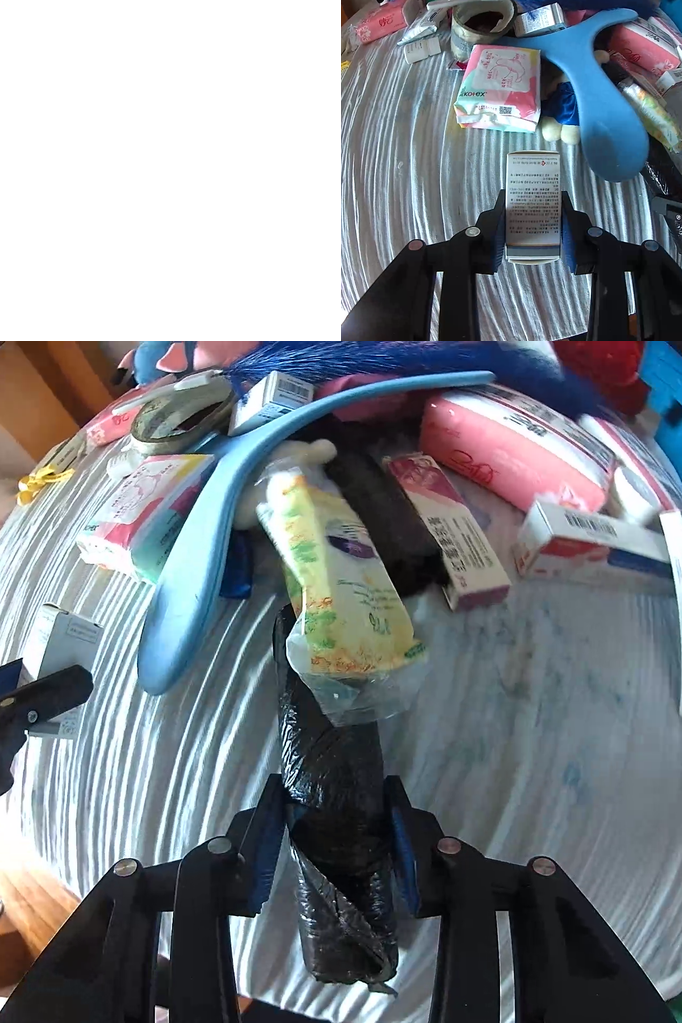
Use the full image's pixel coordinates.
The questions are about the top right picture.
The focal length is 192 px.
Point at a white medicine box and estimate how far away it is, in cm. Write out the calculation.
Location: (533, 204)
Endpoints: (505, 207), (561, 207)
Span in pixels = 561 - 505 = 56 px
Real span ~ 3.1 cm
Distance = focal length * real span / span in pixels = 192 * 3.1 / 56 = 10.6 cm
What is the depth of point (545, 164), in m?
0.109
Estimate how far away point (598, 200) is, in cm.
14.1
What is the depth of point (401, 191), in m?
0.131
